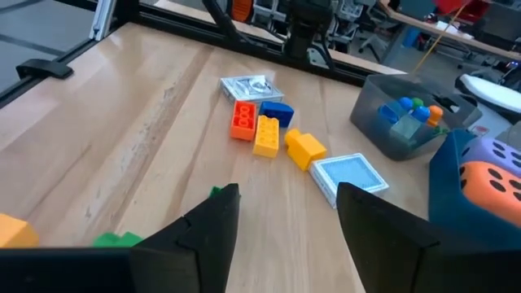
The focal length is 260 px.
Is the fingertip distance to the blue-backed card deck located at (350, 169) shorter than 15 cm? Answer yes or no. no
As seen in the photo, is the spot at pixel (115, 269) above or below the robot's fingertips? below
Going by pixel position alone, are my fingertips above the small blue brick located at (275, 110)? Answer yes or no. no
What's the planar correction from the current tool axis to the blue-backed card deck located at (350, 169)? 4.3 in to the right; 3.9 in down
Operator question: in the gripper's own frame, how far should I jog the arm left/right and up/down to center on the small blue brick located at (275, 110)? 0.4 in to the right; 1.2 in down
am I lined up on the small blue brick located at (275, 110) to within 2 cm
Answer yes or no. no
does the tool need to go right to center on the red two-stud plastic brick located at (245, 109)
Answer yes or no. no
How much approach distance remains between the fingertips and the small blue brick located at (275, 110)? 11.4 in
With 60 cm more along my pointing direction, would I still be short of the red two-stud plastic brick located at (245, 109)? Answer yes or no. no
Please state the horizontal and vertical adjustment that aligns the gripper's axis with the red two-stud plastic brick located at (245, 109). 1.4 in to the left; 1.1 in down
